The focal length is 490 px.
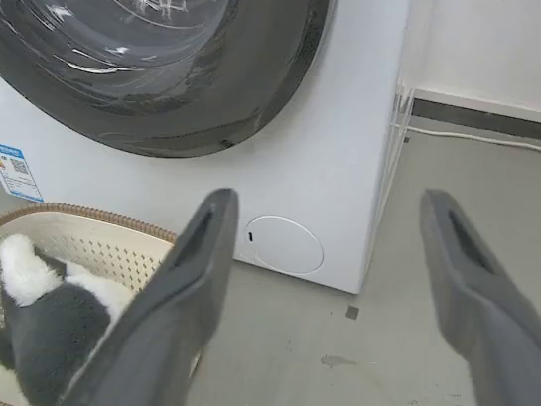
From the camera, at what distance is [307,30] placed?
400mm

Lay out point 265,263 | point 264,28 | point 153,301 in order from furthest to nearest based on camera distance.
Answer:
point 265,263 > point 264,28 > point 153,301

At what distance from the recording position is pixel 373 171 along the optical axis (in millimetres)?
527

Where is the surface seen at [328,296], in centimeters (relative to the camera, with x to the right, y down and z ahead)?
(8.5, 13.7, 72.4)

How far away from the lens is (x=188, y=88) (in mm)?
507

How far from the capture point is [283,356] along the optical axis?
2.159ft

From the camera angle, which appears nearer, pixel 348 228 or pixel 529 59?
pixel 348 228

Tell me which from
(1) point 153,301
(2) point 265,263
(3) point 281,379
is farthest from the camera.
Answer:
(2) point 265,263

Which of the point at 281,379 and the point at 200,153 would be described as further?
the point at 281,379

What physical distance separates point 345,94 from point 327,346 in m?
0.355

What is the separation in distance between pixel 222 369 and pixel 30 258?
0.887 ft

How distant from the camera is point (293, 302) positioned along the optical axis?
2.357 ft

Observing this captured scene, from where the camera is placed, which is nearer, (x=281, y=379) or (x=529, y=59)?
(x=281, y=379)

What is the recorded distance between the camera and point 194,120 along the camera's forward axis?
522mm

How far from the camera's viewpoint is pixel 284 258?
69.0cm

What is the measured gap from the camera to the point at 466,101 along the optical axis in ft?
3.244

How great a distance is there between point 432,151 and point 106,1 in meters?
0.673

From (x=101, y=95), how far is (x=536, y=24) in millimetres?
770

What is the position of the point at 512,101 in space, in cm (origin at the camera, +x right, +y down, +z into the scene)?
(50.2, -21.1, 95.8)

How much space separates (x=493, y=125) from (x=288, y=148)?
0.647 metres

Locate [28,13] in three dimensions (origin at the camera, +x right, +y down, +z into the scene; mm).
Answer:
(-276, -217, 564)

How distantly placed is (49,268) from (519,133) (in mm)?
906

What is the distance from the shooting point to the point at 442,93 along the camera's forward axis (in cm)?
100.5
